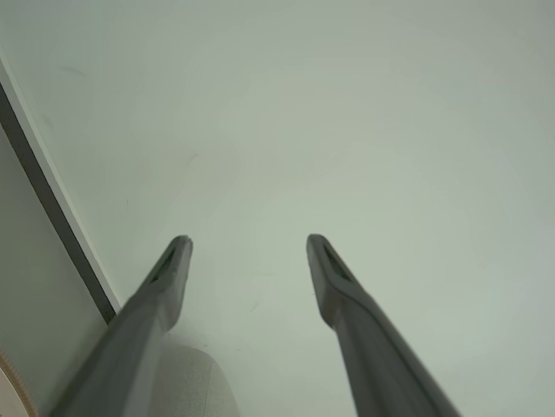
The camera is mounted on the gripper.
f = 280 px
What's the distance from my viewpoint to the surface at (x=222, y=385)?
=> About 0.64m
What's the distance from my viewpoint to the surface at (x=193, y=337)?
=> About 0.79m
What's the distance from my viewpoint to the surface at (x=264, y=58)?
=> About 0.52m
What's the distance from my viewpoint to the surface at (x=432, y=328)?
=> About 0.84m
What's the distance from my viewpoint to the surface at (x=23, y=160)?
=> About 0.54m
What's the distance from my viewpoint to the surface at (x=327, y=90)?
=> About 0.56m
